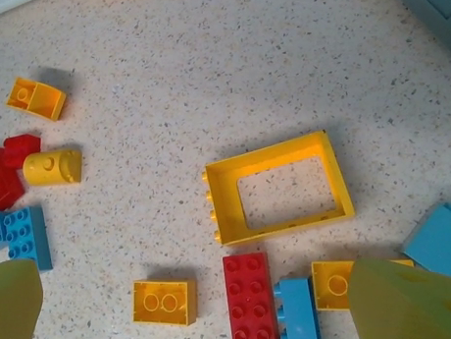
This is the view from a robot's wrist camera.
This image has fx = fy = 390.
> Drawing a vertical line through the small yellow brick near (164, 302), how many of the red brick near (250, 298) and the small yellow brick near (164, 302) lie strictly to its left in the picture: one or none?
none
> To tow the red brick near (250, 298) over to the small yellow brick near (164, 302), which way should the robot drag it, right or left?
left
